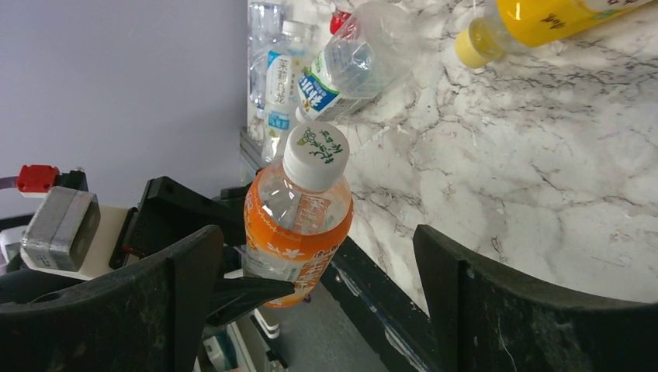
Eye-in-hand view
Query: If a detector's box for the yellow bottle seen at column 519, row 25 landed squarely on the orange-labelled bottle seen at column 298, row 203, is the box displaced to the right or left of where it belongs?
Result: left
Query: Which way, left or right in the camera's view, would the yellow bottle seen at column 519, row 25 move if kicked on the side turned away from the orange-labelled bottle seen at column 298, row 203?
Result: left
